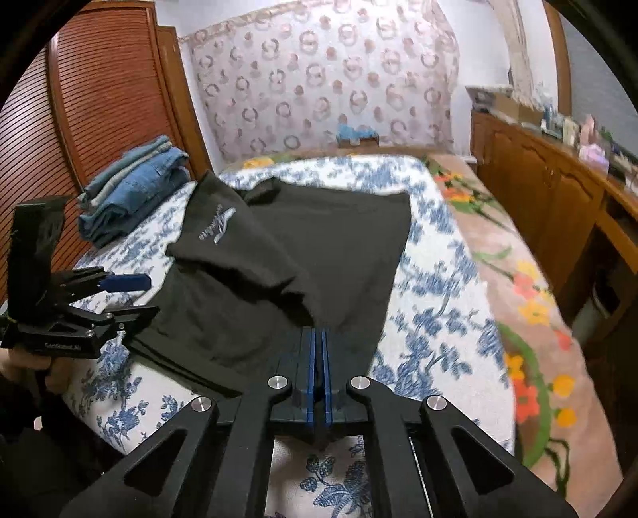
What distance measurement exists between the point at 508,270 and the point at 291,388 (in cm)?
67.7

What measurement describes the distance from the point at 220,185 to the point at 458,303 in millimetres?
273

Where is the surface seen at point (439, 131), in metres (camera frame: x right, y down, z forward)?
(1.016, -1.168, 1.623)

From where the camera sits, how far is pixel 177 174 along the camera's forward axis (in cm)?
46.2

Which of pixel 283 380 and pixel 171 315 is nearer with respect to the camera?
pixel 283 380

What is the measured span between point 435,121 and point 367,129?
22.87 inches

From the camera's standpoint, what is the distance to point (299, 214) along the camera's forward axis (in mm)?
290

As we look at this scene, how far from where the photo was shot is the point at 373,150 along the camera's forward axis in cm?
131.7

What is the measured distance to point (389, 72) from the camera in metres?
1.409

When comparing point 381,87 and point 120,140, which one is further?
point 381,87

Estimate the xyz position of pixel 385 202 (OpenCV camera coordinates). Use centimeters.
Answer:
(8.5, -8.8, 28.8)

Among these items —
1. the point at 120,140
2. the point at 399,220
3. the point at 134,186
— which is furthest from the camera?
the point at 120,140

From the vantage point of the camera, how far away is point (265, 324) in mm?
184

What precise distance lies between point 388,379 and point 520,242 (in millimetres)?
759

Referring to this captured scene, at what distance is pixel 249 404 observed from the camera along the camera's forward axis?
66 mm

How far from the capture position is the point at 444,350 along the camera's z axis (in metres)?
0.143

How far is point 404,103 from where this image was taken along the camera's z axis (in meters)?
1.554

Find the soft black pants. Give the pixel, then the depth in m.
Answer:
[319,247], 0.240 m
